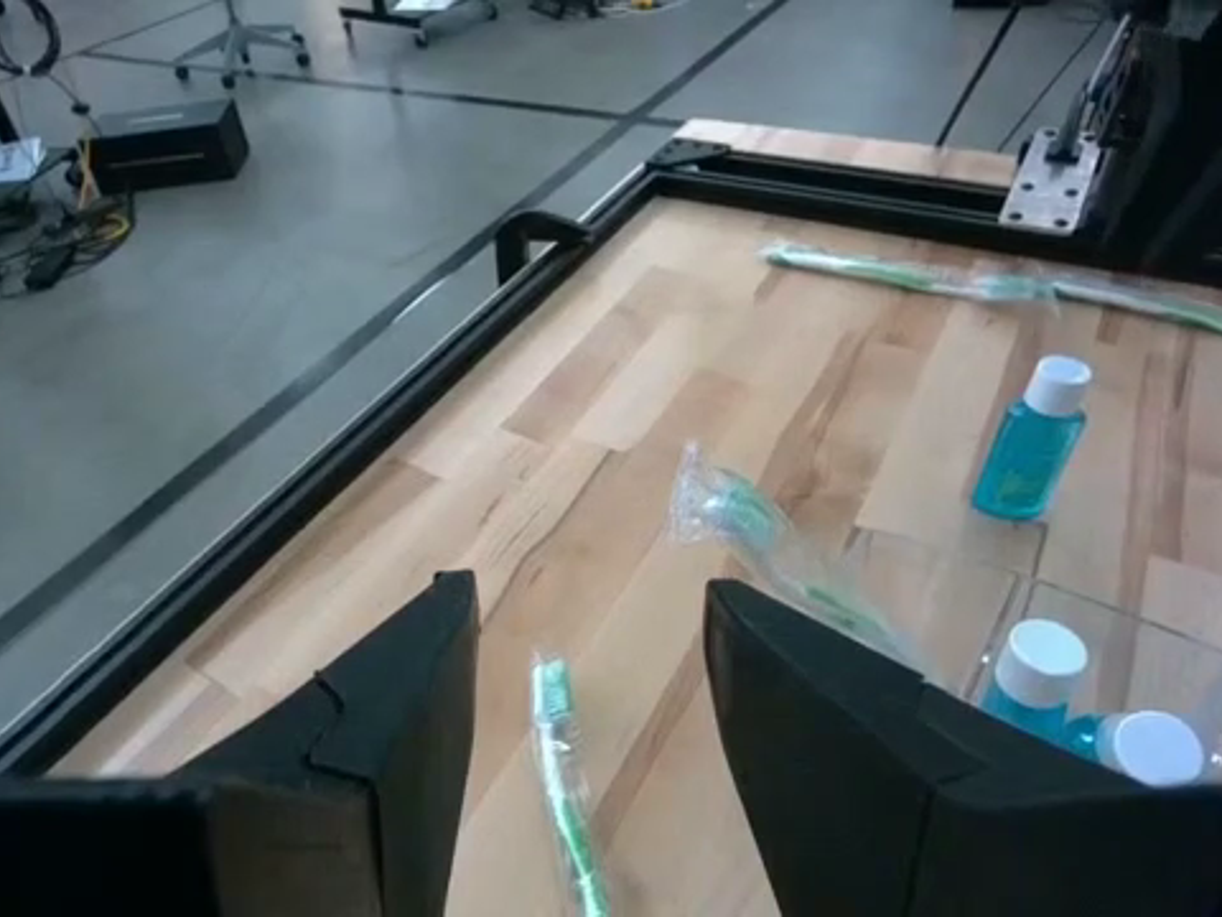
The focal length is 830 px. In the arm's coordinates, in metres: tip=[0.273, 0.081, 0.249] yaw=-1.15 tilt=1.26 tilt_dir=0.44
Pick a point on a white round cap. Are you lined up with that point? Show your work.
White round cap: pixel (1151, 750)
Where the gripper would land, going straight down: below the picture
Gap right in the picture ≈ 0.174 m
Gap up in the picture ≈ 0.068 m
Picture right, in the arm's axes = (cos(yaw), sin(yaw)) = (cos(-1.15), sin(-1.15)) = (0.408, -0.913)
Picture up, in the arm's axes = (-sin(yaw), cos(yaw)) = (0.913, 0.408)
Move = gap right * picture right + gap up * picture up = 0.174 * (0.408, -0.913) + 0.068 * (0.913, 0.408) = (0.133, -0.131) m
Target = tip + move = (0.273, 0.081) + (0.133, -0.131) = (0.406, -0.050) m
Length of the move = sqrt(0.133^2 + (-0.131)^2) = 0.187 m
Lined up (within 0.02 m)? 0.187 >= 0.02, so no
